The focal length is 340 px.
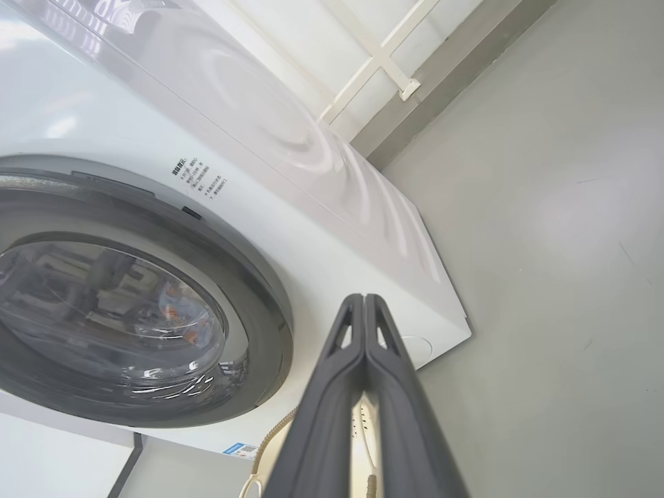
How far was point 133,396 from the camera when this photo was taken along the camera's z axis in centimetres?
53.0

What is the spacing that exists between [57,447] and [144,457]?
362 millimetres

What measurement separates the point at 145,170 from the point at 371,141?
32.70 inches

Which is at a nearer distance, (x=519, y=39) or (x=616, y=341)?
(x=616, y=341)

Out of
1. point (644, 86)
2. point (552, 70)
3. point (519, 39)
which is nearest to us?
point (644, 86)

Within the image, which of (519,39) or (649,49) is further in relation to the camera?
(519,39)

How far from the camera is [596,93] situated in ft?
1.86

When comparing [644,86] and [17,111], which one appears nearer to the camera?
[17,111]

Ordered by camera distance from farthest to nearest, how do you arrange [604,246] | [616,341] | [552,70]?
[552,70] → [604,246] → [616,341]

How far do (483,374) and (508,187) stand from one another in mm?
357

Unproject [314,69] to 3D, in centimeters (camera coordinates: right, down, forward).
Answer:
(-5.2, -53.9, 100.5)

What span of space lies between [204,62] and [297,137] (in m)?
0.15

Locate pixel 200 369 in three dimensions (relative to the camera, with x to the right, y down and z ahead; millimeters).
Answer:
(-196, 181, 517)

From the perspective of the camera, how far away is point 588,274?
0.43 m

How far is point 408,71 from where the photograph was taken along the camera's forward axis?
1089 mm

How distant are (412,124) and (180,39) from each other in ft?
2.37

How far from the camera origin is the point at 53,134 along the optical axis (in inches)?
11.88

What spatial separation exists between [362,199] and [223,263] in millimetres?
256

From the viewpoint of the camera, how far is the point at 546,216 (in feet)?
1.73

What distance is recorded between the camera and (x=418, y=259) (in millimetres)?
540

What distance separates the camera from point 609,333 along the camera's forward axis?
1.224 feet

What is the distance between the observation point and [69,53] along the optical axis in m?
0.27

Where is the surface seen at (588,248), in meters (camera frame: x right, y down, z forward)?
(0.358, 0.000, 0.443)
